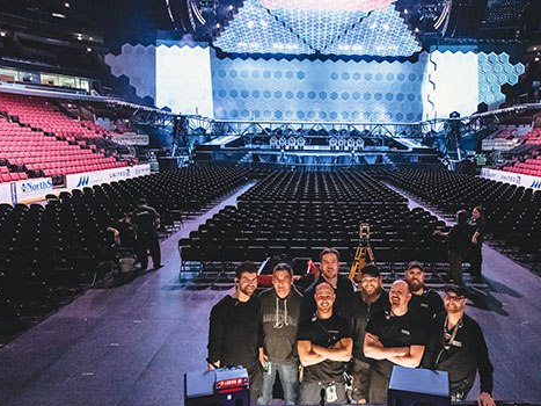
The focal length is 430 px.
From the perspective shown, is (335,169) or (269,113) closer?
(335,169)

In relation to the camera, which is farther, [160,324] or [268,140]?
[268,140]

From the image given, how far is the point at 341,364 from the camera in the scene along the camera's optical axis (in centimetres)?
370

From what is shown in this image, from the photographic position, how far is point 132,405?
4.67 metres

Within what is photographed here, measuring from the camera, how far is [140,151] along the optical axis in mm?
33056

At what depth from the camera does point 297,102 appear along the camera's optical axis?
4229 centimetres

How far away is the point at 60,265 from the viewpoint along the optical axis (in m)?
8.62

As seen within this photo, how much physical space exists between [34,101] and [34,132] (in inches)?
257

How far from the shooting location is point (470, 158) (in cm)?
3061

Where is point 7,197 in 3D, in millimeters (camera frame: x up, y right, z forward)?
(180, -8870, 16033)

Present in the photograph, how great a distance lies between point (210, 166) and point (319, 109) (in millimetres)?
14830

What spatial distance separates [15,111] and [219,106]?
61.4ft

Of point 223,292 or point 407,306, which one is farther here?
point 223,292

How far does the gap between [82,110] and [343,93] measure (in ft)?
75.1

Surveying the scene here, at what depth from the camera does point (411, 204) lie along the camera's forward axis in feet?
59.8

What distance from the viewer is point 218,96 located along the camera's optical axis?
42.5 metres

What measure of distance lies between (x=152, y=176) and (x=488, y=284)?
1801 centimetres

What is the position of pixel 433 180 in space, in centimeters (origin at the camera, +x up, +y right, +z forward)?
(118, 850, 2108)

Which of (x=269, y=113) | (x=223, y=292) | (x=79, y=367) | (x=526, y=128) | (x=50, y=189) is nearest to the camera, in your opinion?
(x=79, y=367)

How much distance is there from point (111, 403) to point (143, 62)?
3709cm

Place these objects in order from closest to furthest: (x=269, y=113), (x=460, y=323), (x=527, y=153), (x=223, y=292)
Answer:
(x=460, y=323), (x=223, y=292), (x=527, y=153), (x=269, y=113)

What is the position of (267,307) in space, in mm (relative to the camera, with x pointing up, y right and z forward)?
(-934, -9, 3831)

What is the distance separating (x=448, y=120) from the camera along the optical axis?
113 ft
